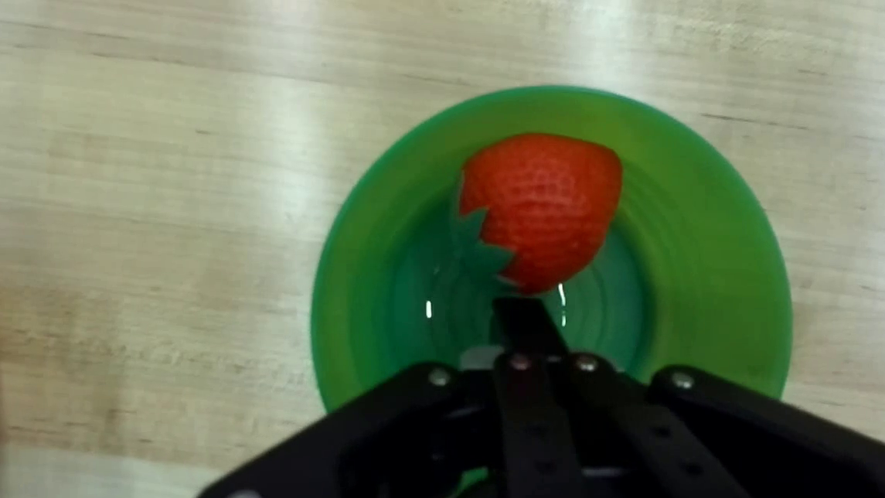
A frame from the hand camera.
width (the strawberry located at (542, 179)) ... 4.4 cm.
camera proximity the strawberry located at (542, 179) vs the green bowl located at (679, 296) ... The strawberry.
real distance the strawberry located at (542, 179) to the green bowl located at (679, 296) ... 6.4 cm.
